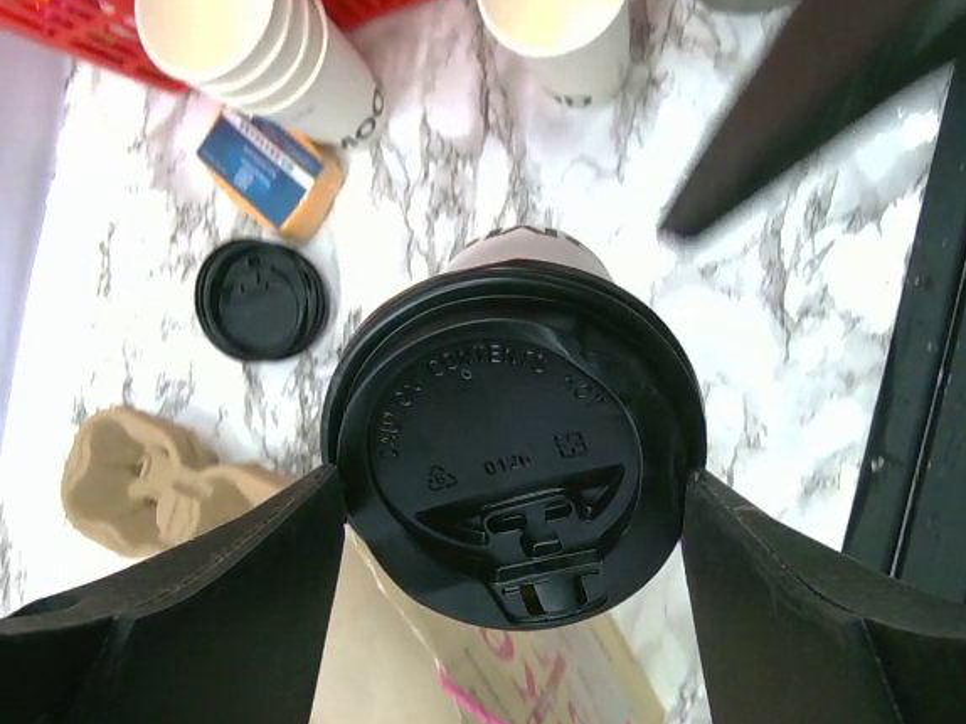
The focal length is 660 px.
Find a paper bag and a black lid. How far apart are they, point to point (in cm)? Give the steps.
Paper bag: at (566, 696), depth ≈ 30.3 cm
Black lid: at (260, 295), depth ≈ 49.8 cm
Difference across the image ≈ 31.2 cm
Depth difference = 49.8 - 30.3 = 19.5 cm
Total distance = √(difference across the image² + depth difference²) = √(31.2² + 19.5²) = 36.8 cm
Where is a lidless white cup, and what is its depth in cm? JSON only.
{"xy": [569, 31], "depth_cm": 38.0}
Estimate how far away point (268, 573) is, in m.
0.102
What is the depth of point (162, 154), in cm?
55.8
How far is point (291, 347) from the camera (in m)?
0.495
